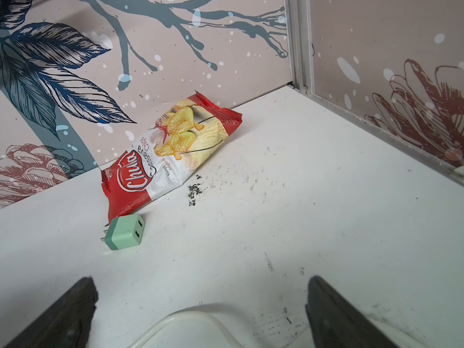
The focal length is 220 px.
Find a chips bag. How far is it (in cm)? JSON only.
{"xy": [154, 167], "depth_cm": 40.6}
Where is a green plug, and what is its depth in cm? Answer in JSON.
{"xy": [123, 236], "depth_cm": 31.3}
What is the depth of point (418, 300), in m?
0.182
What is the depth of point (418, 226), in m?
0.223
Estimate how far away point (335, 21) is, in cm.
40.4
